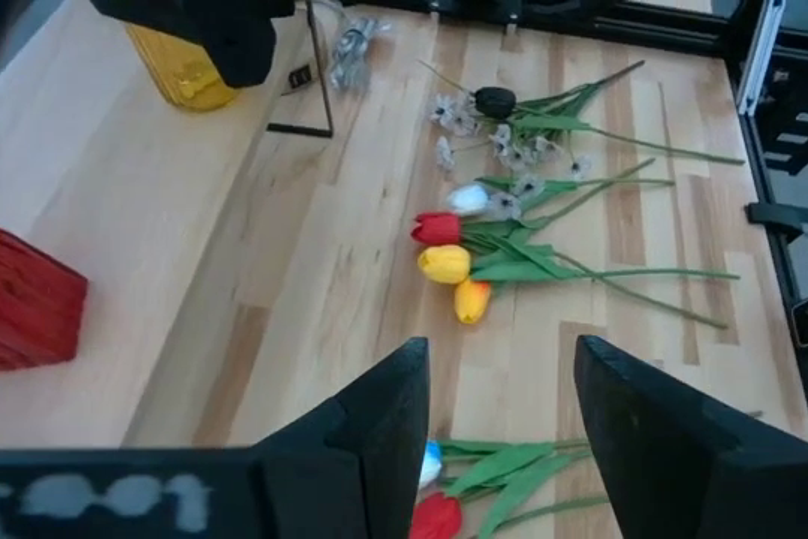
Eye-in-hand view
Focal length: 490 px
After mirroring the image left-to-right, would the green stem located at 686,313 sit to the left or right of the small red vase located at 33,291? Left.
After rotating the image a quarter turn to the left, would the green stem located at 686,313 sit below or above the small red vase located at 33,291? Above.
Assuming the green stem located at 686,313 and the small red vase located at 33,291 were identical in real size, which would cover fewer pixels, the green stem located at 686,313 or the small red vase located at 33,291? The green stem.
